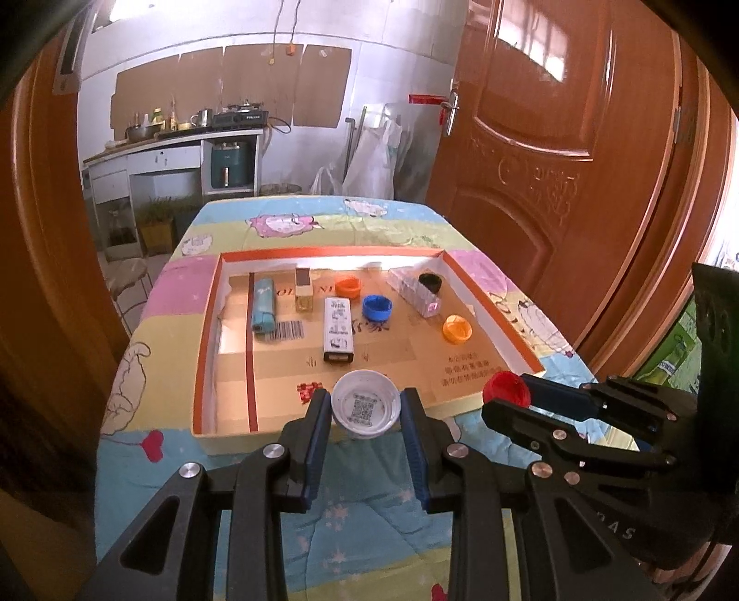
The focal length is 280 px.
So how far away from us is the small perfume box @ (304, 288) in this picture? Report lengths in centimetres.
28.2

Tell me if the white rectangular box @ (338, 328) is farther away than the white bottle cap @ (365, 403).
Yes

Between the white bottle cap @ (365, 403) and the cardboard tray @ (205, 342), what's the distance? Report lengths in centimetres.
15.5

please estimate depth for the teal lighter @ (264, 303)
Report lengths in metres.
0.261

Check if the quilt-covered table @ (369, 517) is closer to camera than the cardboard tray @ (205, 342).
Yes

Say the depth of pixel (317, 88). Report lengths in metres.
1.435

